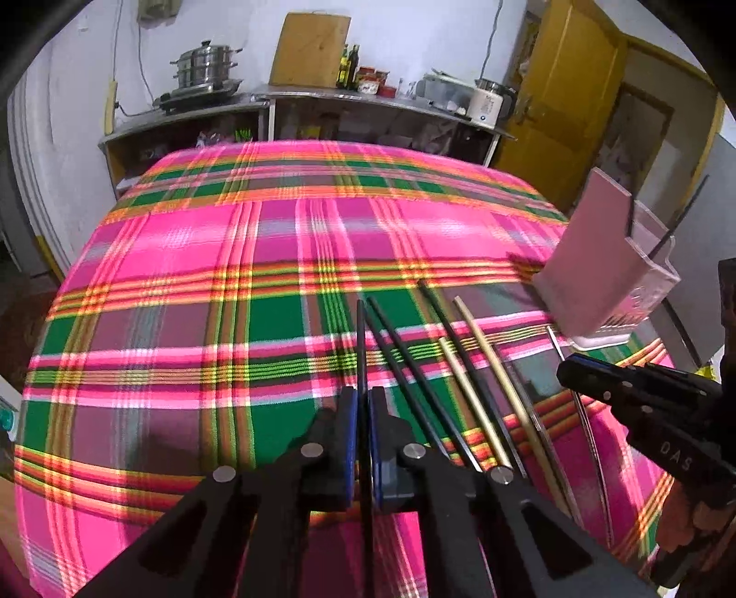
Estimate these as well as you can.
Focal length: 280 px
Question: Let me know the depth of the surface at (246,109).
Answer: approx. 0.751 metres

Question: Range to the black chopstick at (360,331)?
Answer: approx. 0.172 metres

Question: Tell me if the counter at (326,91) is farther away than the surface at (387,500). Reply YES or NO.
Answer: YES

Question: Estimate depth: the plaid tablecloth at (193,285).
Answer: approx. 0.177 metres

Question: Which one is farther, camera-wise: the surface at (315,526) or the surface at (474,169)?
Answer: the surface at (474,169)

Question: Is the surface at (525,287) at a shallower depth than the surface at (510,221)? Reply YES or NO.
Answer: YES

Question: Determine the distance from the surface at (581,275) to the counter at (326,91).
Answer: approx. 1.189 metres

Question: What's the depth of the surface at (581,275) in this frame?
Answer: approx. 0.196 metres

